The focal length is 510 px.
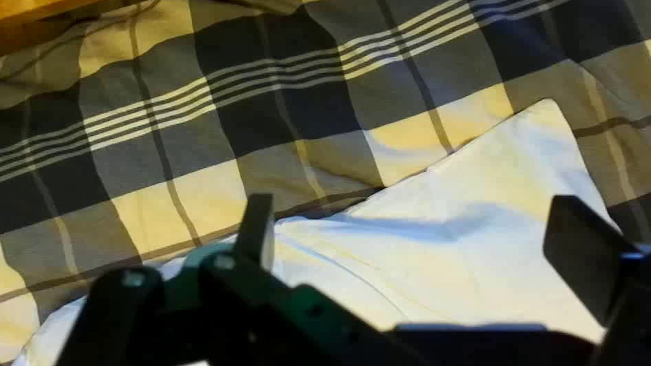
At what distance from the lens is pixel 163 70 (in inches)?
23.66

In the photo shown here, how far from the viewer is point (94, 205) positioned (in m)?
0.618

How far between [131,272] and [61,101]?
0.603 meters

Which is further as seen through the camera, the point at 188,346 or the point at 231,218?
the point at 231,218

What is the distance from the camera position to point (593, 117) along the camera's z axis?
531mm

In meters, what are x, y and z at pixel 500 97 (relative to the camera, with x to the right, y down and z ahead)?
(0.186, -0.092, 0.542)

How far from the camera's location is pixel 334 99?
0.571 meters

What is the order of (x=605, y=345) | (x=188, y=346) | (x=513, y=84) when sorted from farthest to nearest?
(x=513, y=84) > (x=188, y=346) > (x=605, y=345)

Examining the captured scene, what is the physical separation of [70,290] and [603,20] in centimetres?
68.9

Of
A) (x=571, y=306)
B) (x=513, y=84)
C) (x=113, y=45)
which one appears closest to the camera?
(x=571, y=306)

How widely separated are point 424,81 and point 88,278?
47.2cm

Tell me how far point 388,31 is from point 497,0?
0.397 ft

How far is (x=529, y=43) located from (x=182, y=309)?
0.526 m

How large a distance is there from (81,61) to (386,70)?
383 mm

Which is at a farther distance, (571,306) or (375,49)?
(375,49)

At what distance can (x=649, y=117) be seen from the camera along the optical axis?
20.69 inches

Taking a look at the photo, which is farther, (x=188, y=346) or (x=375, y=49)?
(x=375, y=49)

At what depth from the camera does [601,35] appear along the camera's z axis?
53.1 centimetres

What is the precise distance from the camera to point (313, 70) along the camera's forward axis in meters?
0.577

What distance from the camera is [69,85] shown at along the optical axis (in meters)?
0.627

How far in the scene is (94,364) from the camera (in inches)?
3.36

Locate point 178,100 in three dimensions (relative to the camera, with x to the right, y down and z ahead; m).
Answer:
(-0.175, -0.099, 0.596)

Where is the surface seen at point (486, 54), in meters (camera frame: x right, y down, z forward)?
(0.173, -0.138, 0.546)
